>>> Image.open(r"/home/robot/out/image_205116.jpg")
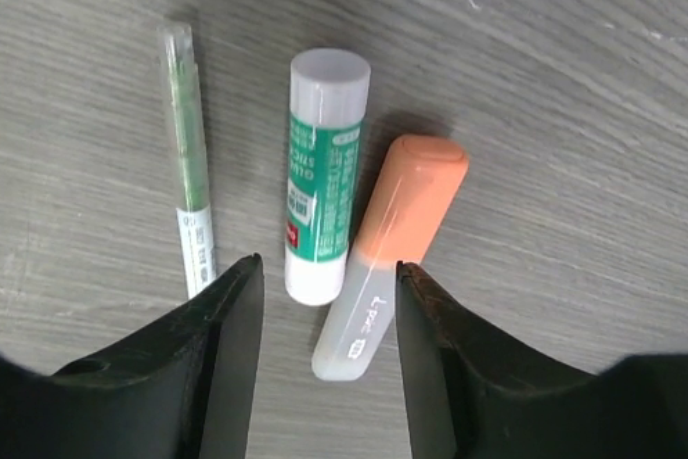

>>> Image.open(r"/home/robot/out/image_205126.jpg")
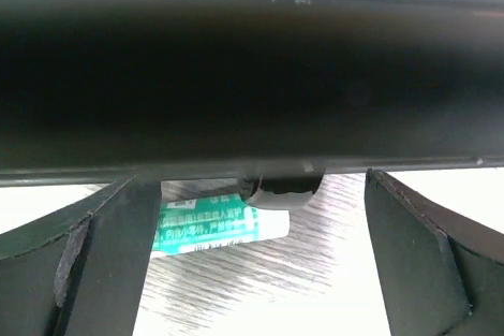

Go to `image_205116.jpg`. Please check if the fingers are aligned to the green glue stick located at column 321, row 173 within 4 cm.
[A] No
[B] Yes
B
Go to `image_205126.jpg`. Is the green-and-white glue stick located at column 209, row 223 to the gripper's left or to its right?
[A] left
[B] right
A
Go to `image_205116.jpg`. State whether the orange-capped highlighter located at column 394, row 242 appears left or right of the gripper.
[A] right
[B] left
A
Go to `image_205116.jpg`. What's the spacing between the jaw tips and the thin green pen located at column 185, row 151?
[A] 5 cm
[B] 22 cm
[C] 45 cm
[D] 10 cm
A
